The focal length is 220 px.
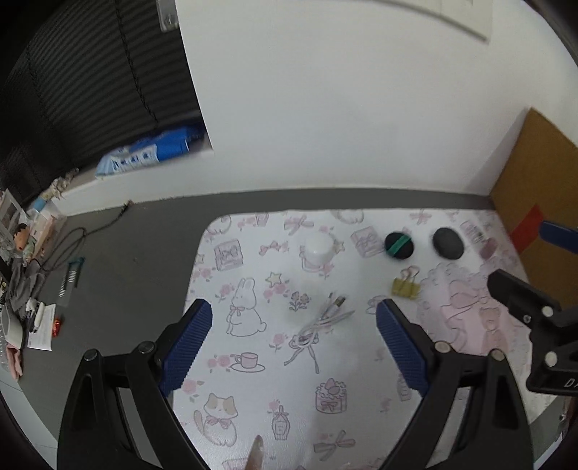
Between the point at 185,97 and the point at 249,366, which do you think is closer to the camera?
the point at 249,366

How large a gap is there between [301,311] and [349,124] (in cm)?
23.4

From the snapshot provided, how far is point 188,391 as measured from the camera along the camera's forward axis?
0.586ft

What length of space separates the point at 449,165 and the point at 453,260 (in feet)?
0.514

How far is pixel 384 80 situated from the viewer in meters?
0.195

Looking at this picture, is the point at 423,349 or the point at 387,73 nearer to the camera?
the point at 423,349

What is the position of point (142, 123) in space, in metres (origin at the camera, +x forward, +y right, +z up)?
(0.267, -0.252, 0.193)

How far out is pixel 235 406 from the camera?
172 mm

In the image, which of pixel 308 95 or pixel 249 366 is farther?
pixel 308 95

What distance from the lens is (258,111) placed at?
0.785 feet

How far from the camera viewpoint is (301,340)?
0.212 m

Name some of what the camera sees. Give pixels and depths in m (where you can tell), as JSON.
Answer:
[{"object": "green band", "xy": [398, 245]}, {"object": "blue packet", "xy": [148, 154], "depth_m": 0.263}, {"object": "patterned mat", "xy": [253, 398], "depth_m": 0.177}, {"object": "gold binder clip", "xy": [406, 286], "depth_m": 0.228}, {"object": "plain black disc", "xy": [448, 243], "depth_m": 0.249}, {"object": "white cap", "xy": [318, 248], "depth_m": 0.248}]

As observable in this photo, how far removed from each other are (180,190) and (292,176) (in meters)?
0.197

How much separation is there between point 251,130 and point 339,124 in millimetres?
113

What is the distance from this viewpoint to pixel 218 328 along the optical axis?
222mm

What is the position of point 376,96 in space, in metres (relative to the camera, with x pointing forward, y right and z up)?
(0.214, 0.099, 0.172)

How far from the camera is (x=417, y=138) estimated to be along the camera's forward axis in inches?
10.03

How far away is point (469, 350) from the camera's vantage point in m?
0.176
